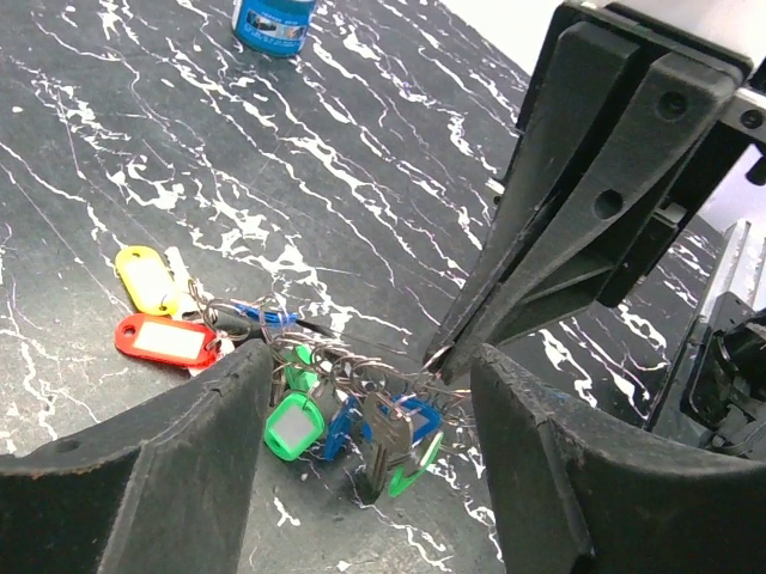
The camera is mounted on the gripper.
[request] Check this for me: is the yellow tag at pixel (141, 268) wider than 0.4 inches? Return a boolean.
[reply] True
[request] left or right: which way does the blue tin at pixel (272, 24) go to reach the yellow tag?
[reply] Left
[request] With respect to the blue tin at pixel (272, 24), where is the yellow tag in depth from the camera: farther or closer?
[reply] Closer
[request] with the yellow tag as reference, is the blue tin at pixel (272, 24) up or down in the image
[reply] Up
